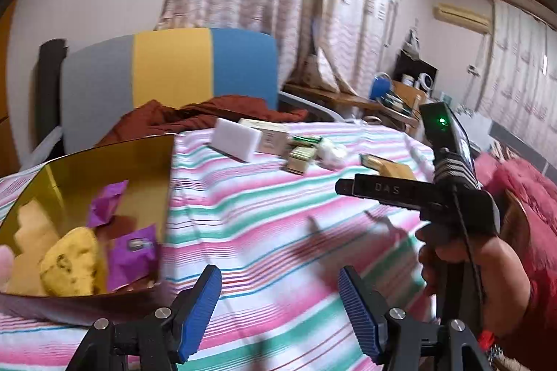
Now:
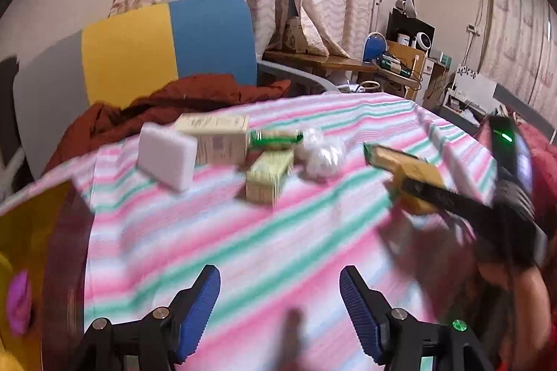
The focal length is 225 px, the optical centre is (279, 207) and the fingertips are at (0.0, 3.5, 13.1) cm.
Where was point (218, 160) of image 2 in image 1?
[266, 149]
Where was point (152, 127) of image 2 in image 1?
[225, 120]
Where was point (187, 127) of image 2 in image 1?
[250, 125]
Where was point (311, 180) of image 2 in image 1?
[325, 167]
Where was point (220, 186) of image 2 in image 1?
[270, 162]
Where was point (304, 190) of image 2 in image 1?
[322, 170]
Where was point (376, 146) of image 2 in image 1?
[368, 154]
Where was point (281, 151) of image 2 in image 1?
[308, 147]
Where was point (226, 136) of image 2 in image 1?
[276, 133]
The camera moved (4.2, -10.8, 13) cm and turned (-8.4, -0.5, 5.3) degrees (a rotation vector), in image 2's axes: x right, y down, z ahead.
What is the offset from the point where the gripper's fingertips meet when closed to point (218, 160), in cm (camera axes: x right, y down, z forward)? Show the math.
In image 1: (266, 149)
Lens distortion: small
With the camera's turn undone = (266, 149) rotated by (8.4, 0.5, -5.3) degrees = (260, 114)
Disparity in y = 114 − 160 = -46 px
Pixels from centre = 114 − 207 = -93 px
Depth = (focal length × move down − pixels from centre × move ahead) ÷ disparity = (225 × (-10.8) − (-93) × 13) ÷ (-46) = (-2430 − (-1209)) ÷ (-46) = -1221 ÷ (-46) = 26.5 cm
Right of the camera ≈ -7.5 cm
Down from the camera ≈ -5.9 cm
From the fingertips = (right, down, depth) − fingertips = (-7.5, -5.9, 26.5) − (0.0, 3.5, 13.1) = (-7.5, -9.4, 13.4) cm
Between the fingers? no
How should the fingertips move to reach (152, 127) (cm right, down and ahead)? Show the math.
In image 1: (225, 120)
Lens distortion: too large to triangulate
Estimated depth ≈ 22.4 cm
Right of the camera ≈ -15.1 cm
Down from the camera ≈ -9.6 cm
From the fingertips = (right, down, depth) − fingertips = (-15.1, -9.6, 22.4) − (0.0, 3.5, 13.1) = (-15.1, -13.1, 9.3) cm
Between the fingers? no
